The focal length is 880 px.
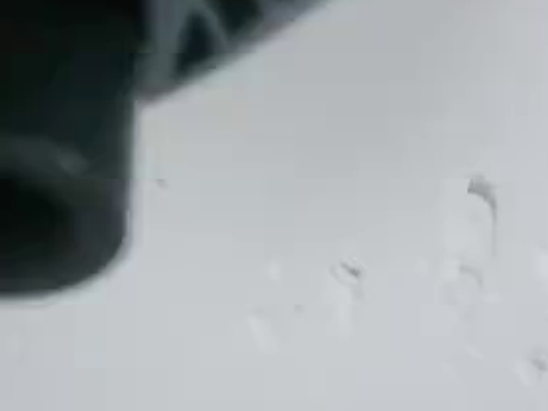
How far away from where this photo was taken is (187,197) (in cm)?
25.6

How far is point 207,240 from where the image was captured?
0.843 ft

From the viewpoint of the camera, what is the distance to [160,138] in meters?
0.256

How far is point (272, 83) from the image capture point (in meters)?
0.262

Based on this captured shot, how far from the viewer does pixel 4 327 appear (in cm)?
24.5

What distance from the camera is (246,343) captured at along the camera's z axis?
0.258m
